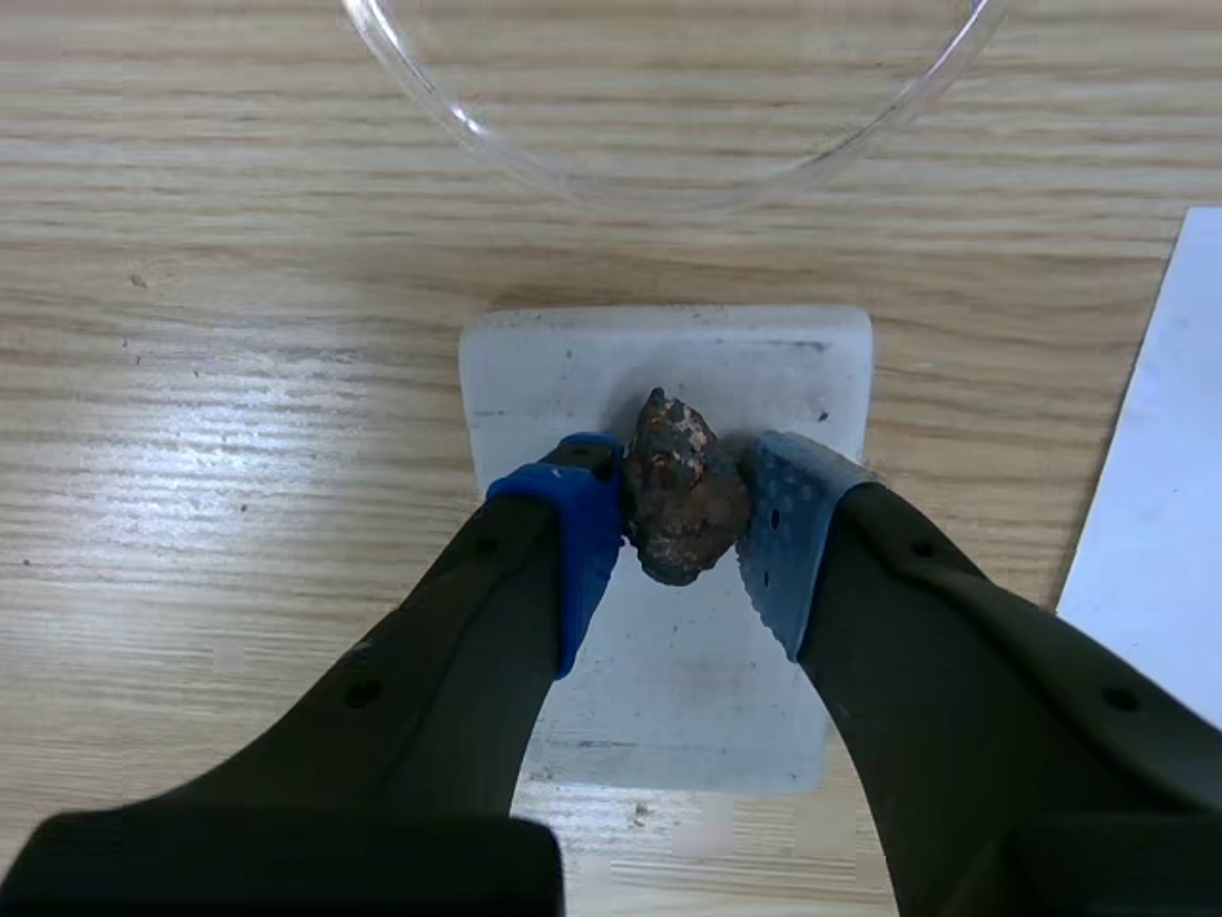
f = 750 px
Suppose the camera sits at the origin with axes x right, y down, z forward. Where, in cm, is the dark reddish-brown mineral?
(1.1, 0.3, 12.3)
